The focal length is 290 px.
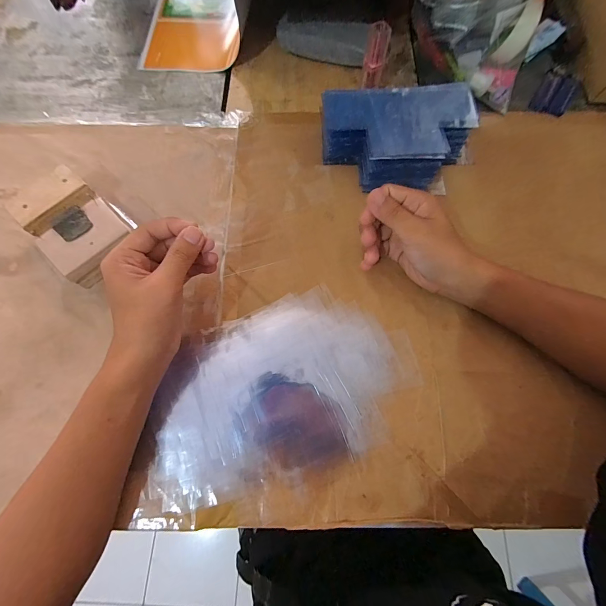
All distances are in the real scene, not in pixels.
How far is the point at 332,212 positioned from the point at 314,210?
2.4 centimetres

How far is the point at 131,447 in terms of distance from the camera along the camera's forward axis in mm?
258

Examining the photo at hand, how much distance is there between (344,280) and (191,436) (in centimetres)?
22.4

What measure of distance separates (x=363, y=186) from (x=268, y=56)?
0.952 ft

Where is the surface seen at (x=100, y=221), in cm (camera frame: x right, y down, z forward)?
(-22.2, -9.0, 31.5)

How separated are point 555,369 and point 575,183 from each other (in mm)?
262

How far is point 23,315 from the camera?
1.030 feet

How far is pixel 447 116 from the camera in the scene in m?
0.331

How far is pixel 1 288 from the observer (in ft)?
1.061

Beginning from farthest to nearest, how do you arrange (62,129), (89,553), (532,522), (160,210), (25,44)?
(25,44), (62,129), (160,210), (532,522), (89,553)

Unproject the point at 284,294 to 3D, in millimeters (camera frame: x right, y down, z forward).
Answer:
(-21, -10, 323)

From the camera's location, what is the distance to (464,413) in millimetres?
293

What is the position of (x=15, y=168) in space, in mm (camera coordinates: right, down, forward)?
(-383, -179, 382)

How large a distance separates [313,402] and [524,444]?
0.723ft

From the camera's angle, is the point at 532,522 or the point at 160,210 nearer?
the point at 532,522

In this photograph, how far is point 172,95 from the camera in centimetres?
43.3

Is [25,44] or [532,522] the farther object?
[25,44]

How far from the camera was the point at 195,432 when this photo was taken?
273 mm

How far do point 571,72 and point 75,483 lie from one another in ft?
2.513

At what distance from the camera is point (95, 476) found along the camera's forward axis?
0.748 feet

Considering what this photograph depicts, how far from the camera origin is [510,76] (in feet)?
1.286

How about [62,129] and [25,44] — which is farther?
[25,44]

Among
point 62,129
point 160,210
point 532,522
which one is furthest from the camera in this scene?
point 62,129
